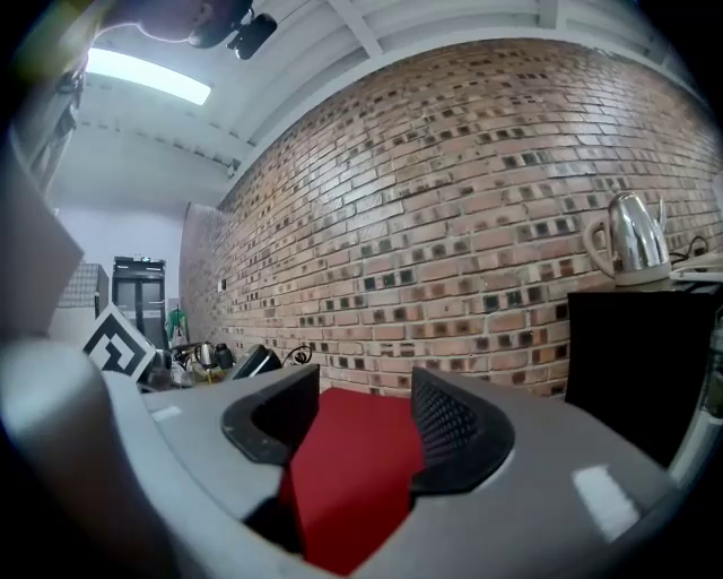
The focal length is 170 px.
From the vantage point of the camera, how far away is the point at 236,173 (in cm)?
138.1

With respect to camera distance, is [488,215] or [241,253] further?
[241,253]

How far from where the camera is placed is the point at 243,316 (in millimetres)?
1104

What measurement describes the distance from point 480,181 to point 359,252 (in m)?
0.476

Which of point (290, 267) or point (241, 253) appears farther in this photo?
point (241, 253)

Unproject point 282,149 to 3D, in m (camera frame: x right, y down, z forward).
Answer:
(-0.566, -0.960, 0.937)

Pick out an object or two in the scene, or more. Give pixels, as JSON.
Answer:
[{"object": "lit ceiling strip lamp", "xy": [148, 76]}]

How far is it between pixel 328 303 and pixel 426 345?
412mm

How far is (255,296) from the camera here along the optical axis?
1001 mm

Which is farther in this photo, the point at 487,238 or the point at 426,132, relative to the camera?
the point at 426,132

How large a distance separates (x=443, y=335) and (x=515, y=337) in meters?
0.214

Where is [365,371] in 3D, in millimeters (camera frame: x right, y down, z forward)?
(5, 320, 610)

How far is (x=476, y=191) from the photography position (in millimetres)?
430

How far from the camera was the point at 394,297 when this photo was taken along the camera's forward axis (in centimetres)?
56.1

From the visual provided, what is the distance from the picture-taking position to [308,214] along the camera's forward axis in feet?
2.513

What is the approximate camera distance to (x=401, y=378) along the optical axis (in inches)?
21.32

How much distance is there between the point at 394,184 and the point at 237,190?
161.9 centimetres

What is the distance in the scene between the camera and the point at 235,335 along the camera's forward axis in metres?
1.202
